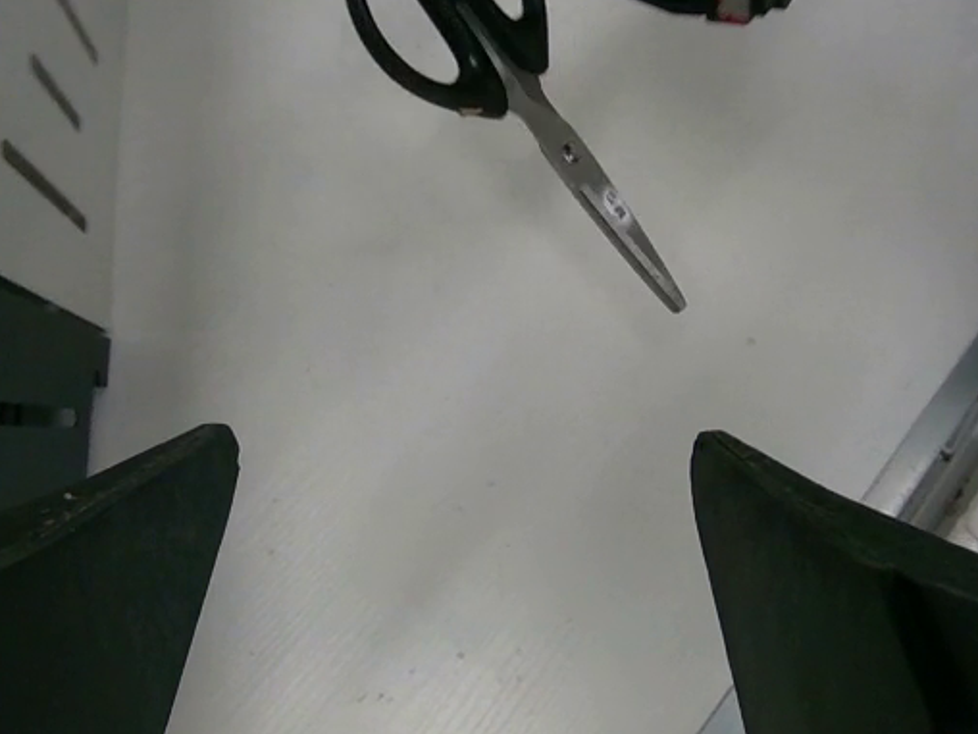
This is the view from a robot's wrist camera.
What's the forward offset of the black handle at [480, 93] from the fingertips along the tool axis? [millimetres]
That'd be 138 millimetres.

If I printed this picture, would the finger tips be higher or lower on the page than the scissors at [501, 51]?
In the picture, the finger tips appear lower than the scissors at [501, 51].

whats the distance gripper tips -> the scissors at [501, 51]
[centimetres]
Approximately 14.4 centimetres.

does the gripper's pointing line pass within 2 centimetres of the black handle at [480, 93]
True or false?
True

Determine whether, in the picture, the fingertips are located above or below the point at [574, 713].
In the picture, the fingertips are above the point at [574, 713].

